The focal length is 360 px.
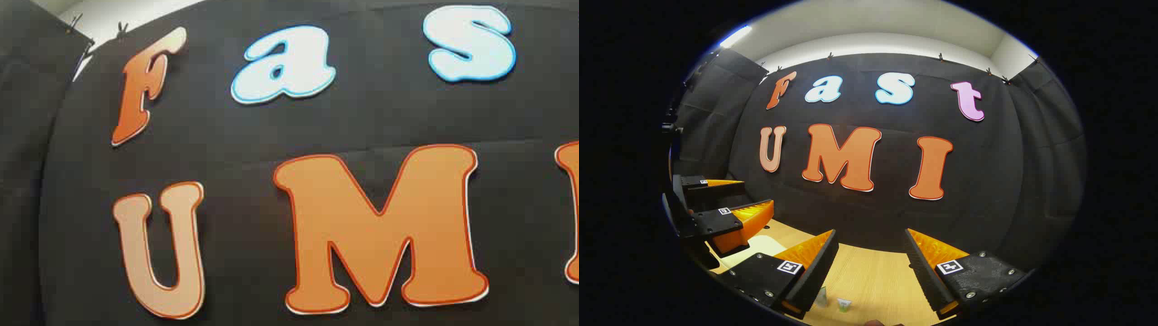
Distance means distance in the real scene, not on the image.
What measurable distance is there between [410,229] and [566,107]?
1.143 feet

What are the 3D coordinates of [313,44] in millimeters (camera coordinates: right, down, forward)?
(26, -233, 591)

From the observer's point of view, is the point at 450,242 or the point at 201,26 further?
the point at 201,26

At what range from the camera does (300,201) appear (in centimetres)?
53.0

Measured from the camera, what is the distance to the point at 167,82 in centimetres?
69.1

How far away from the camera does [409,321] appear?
0.445m

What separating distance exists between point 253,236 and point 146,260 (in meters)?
0.229

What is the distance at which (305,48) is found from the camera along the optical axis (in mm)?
594

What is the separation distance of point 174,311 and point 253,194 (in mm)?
273

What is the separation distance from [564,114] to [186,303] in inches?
28.50

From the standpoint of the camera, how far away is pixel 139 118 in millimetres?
688

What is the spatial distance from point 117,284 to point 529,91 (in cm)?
84.7

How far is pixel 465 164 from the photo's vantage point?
1.531 ft

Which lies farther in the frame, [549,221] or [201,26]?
[201,26]

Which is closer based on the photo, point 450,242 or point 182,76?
point 450,242

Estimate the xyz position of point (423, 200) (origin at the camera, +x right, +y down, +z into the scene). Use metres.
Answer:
(0.191, 0.059, 0.474)

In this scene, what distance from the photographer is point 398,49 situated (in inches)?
21.57

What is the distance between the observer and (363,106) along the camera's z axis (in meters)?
0.536

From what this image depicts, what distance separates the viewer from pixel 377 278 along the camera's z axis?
46.1cm

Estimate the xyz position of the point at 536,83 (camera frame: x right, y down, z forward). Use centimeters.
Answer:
(38.0, -17.1, 46.4)

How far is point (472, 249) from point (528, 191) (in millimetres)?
138
